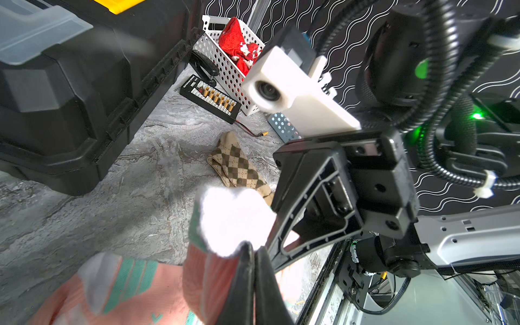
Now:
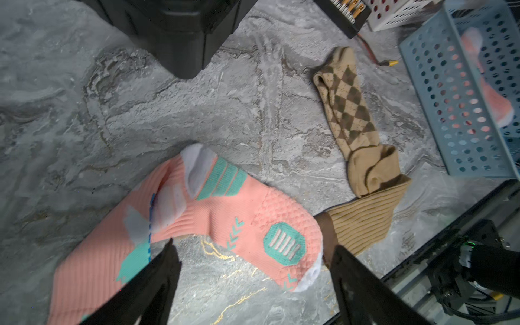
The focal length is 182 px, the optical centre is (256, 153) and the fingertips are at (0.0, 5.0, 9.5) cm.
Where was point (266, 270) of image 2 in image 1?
out of view
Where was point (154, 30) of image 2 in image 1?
[42, 175]
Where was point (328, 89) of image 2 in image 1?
[220, 165]
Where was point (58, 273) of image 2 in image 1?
out of view
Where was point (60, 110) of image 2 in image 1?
out of view
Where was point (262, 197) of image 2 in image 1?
[177, 279]
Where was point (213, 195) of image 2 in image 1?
[122, 301]
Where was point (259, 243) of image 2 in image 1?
out of view
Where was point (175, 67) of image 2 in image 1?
[67, 190]
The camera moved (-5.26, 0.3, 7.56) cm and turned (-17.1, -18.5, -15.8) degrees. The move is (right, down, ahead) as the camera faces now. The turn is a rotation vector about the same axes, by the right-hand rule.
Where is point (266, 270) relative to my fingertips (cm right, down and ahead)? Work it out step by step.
Match in image 1: out of view, so can't triangulate
Depth by eye ≈ 21.8 cm
Right of the camera ≈ 1.2 cm
Down from the camera ≈ 13.1 cm
From the fingertips = (right, down, depth) - fingertips = (1.2, 13.1, 21.8) - (0.0, 5.0, 9.5) = (1.2, 8.1, 12.3) cm
Between the fingers? no
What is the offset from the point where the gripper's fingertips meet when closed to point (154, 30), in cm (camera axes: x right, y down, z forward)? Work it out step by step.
Match in image 1: (42, 175)
Lens distortion: small, but non-square pixels can throw off triangulation
Depth by eye ≈ 16.5 cm
Right of the camera ≈ -9.2 cm
Down from the camera ≈ -10.5 cm
From the fingertips = (right, down, depth) - fingertips = (-9.2, -10.5, 16.5) - (0.0, 5.0, 9.5) = (-9.2, -15.5, 7.0) cm
Between the fingers? no
